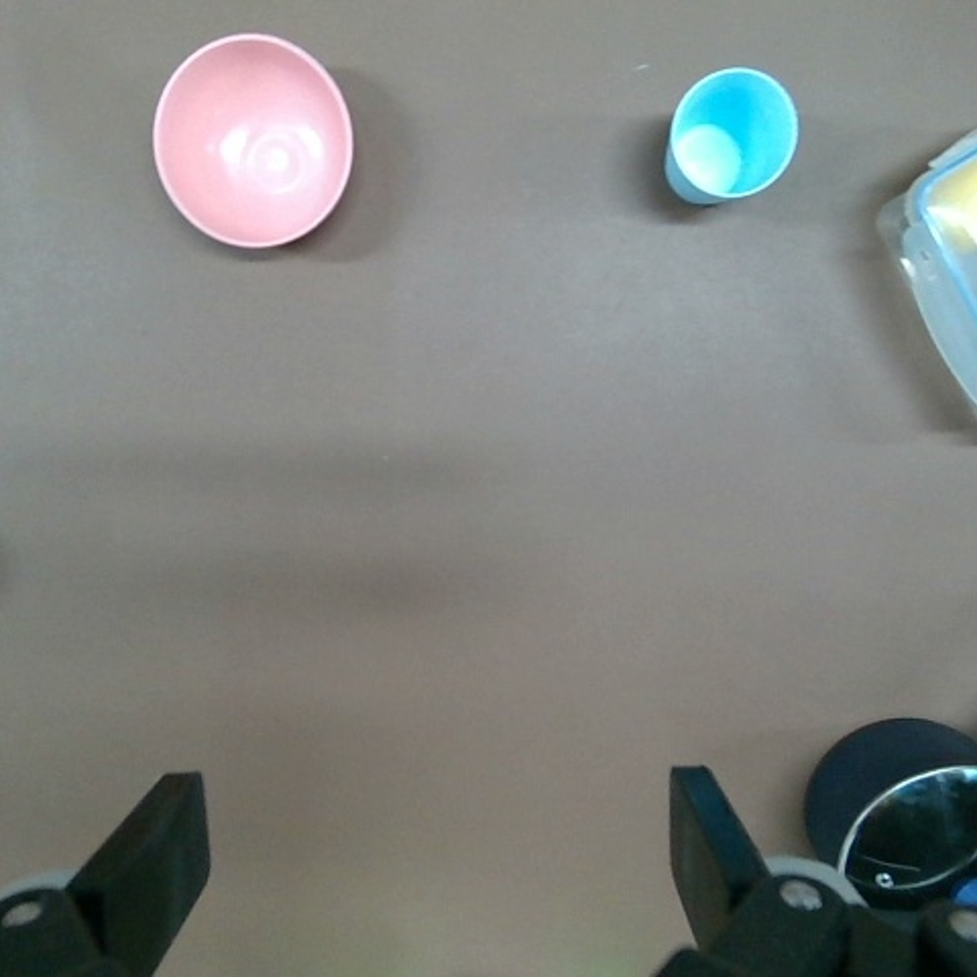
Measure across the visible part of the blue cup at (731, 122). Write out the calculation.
Physical size ≈ 8.6 cm
Opposite edges: (731, 70), (731, 198)
Apparent size = 198 - 70 = 128 px
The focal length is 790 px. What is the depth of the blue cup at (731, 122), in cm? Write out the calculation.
Depth = focal length * physical size / apparent size = 790 * 8.6 / 128 = 53.1 cm
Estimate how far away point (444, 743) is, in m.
0.646
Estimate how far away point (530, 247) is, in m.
0.576
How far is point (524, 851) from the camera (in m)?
0.661
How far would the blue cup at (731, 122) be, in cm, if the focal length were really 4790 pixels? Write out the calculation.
Depth = focal length * physical size / apparent size = 4790 * 8.6 / 128 = 321.8 cm
